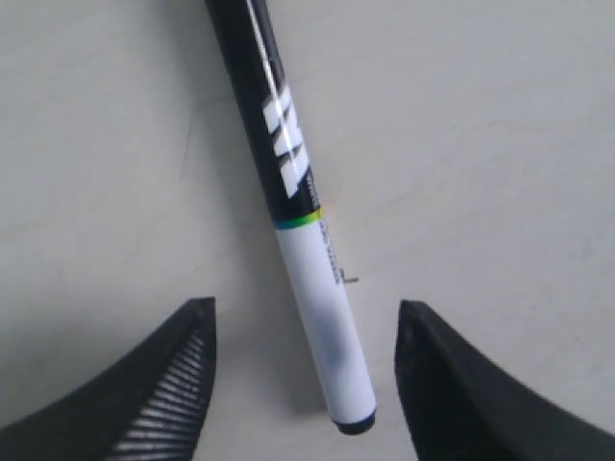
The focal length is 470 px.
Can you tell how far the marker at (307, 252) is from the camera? 13.3 cm
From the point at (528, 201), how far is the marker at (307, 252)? 6.7 cm
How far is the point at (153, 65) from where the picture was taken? 13.6 cm
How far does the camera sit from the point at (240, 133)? 13.9 cm
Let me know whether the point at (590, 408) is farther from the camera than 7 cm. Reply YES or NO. YES
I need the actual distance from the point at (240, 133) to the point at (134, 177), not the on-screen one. 3.6 cm
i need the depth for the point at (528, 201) 14.0 cm
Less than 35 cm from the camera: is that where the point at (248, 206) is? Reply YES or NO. YES
